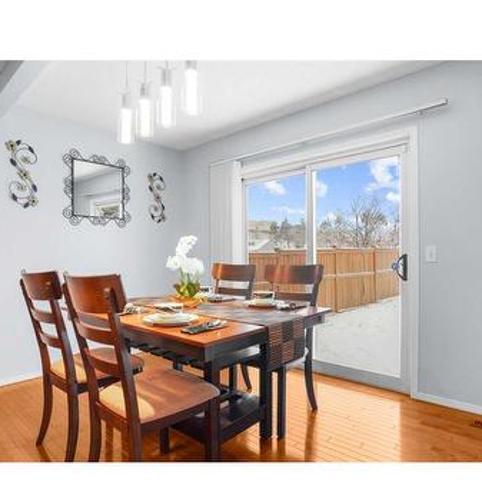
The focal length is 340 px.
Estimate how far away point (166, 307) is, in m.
2.004
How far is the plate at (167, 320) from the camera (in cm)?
158.6
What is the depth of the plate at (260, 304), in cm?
212.1
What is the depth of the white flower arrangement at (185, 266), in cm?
207.2
